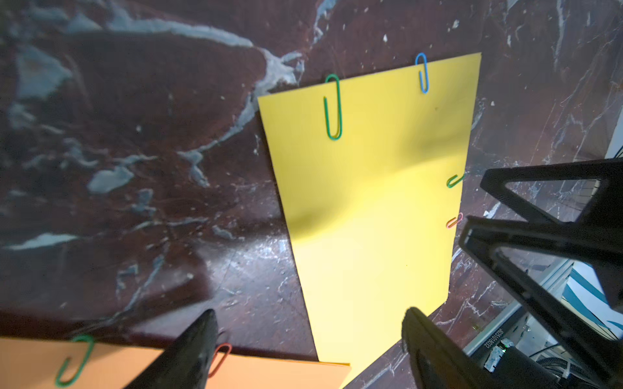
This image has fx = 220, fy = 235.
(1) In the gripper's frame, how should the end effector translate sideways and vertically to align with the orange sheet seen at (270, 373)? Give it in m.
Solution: left by 0.026 m, down by 0.068 m
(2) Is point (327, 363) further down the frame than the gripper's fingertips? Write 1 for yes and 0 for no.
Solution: 1
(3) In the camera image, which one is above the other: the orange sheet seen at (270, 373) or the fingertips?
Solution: the fingertips
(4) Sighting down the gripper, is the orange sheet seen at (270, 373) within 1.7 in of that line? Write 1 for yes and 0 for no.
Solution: 0
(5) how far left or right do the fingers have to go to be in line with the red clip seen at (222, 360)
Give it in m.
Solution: left by 0.047 m
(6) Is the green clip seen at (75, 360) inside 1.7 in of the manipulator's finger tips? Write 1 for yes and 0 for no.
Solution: 0
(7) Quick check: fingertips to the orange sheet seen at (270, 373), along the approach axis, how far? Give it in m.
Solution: 0.012 m
